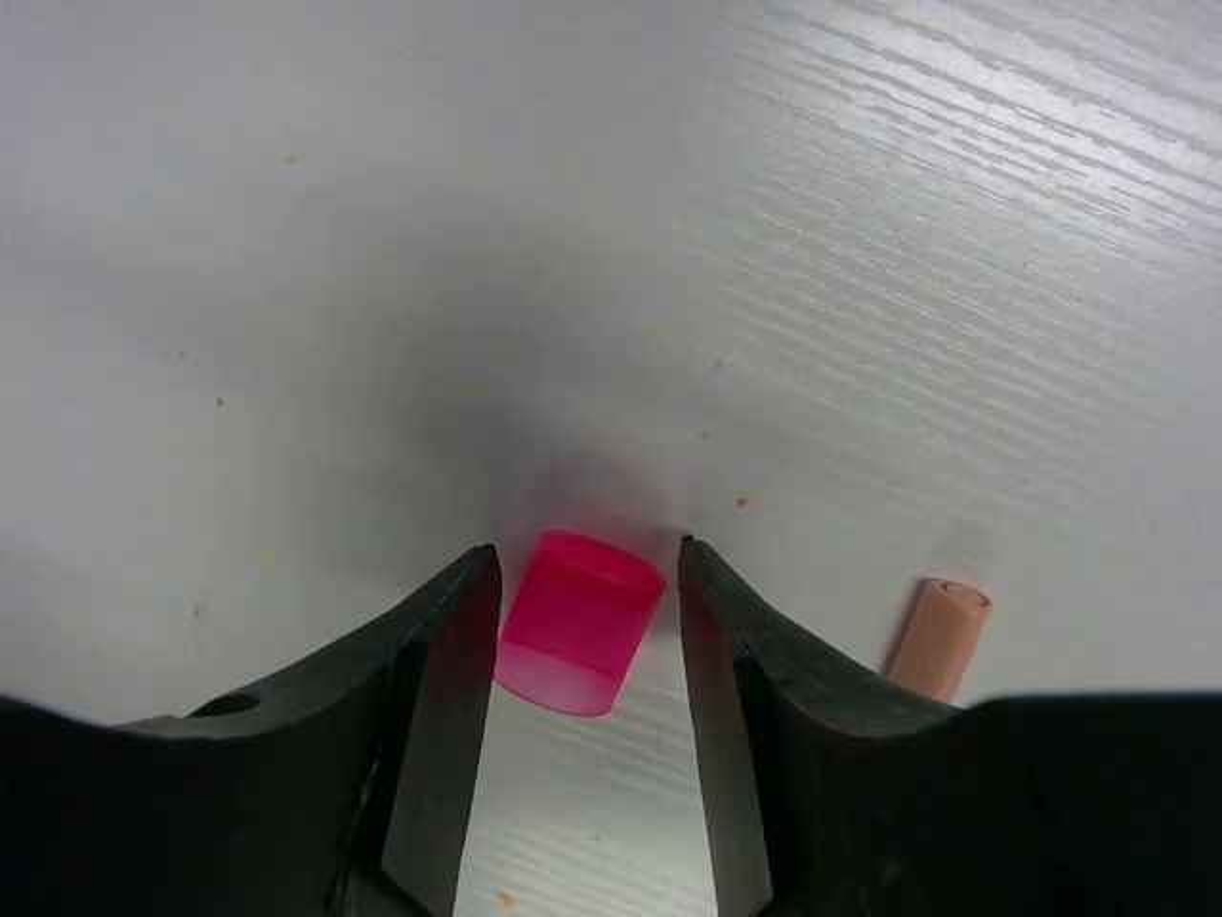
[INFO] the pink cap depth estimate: 15 centimeters
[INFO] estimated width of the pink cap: 3 centimeters
